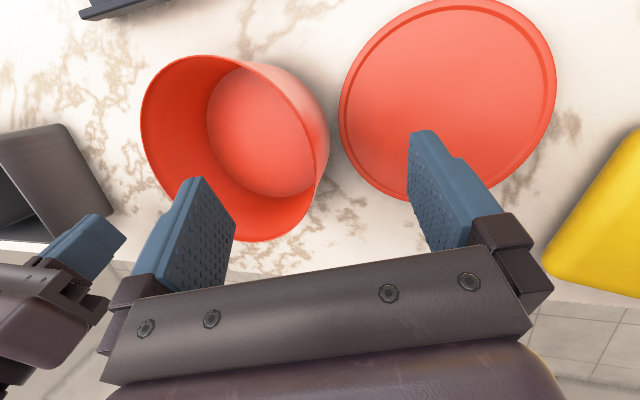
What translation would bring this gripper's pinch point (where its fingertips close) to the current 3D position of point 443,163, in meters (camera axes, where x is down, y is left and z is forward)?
(-0.005, -0.049, -0.037)

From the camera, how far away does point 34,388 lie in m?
1.673

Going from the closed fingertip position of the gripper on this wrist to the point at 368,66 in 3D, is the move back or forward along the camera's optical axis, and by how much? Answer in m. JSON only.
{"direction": "forward", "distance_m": 0.066}

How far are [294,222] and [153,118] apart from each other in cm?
13.8

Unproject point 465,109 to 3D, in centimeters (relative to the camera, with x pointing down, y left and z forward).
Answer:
(-6.7, -10.7, 19.4)

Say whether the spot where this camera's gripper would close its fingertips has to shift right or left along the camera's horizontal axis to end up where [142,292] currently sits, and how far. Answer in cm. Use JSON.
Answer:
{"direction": "left", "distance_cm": 5.1}

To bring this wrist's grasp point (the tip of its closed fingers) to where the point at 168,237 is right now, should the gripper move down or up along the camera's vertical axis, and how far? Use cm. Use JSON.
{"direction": "down", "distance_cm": 2.2}

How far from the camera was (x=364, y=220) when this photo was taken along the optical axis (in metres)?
0.271

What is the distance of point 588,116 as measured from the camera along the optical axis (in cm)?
18.2

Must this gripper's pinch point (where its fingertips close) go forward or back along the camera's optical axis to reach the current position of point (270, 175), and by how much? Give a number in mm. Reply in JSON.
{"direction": "forward", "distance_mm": 143}

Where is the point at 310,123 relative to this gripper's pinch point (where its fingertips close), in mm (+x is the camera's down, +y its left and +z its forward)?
(-45, 2, 51)

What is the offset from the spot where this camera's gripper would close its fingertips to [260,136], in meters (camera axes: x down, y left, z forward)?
(-0.054, 0.053, 0.125)

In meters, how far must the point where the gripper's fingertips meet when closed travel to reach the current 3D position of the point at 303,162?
0.129

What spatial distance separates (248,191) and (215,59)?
0.139m

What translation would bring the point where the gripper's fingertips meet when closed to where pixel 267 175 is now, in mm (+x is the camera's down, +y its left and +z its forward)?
(-18, 50, 144)

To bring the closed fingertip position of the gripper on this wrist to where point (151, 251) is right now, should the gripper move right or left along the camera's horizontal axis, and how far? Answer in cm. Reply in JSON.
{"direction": "left", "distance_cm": 5.6}

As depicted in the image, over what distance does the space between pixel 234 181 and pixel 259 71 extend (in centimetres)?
14.9

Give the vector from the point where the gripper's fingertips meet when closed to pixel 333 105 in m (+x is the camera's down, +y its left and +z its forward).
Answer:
(-0.073, -0.016, 0.094)

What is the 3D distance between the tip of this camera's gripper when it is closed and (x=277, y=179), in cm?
14.9

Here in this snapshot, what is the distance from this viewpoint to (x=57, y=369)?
1784 mm
